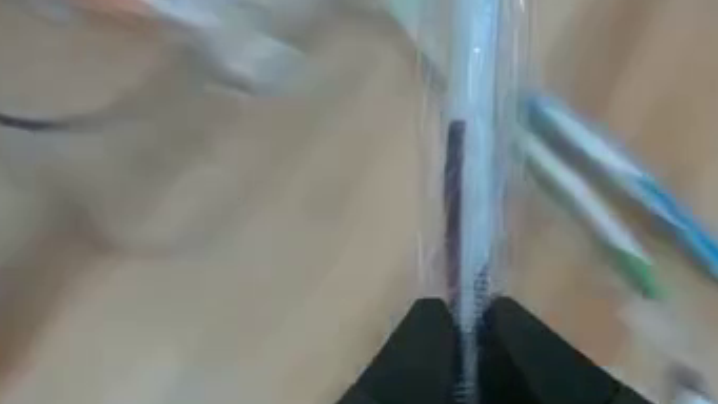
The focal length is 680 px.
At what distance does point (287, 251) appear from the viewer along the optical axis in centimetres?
25.6

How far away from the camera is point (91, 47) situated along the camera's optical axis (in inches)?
11.36

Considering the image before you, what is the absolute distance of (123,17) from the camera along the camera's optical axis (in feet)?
0.974

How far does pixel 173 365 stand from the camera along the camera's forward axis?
0.235 metres

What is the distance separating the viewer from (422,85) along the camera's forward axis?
29.4cm

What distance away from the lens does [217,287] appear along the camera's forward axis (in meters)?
0.248

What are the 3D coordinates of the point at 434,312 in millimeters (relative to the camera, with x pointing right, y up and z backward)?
(11, -16, -98)

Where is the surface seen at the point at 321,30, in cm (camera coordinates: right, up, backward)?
(-1.6, 7.5, -30.2)

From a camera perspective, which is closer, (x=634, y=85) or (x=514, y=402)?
(x=514, y=402)

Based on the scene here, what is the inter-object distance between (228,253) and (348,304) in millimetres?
48

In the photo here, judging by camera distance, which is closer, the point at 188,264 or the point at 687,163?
the point at 188,264

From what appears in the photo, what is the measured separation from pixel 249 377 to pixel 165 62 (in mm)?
136

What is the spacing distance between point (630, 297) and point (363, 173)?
0.115m

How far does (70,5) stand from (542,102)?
0.673 ft

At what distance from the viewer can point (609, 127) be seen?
29.2 cm

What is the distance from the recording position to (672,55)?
313 millimetres

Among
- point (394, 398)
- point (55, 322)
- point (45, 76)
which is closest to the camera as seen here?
point (394, 398)
